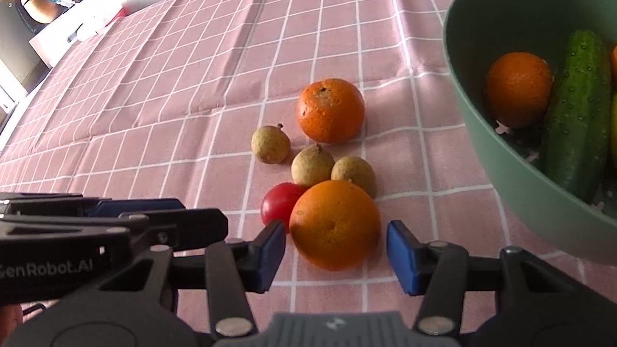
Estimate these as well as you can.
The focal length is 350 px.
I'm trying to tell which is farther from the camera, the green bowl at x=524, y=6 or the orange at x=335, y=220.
My answer is the green bowl.
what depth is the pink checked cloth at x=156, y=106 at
Around 32 cm.
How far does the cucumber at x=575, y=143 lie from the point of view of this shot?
13 cm from the camera.
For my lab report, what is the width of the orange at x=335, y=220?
About 4 cm, judging by the image.
